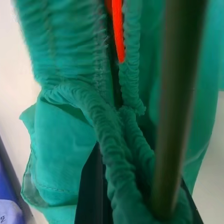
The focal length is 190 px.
closest to lens, pixel 180,135 or pixel 125,81: pixel 180,135
farther of pixel 216,34 and pixel 13,201: pixel 13,201
true distance pixel 97,69 to pixel 137,78: 0.02 metres
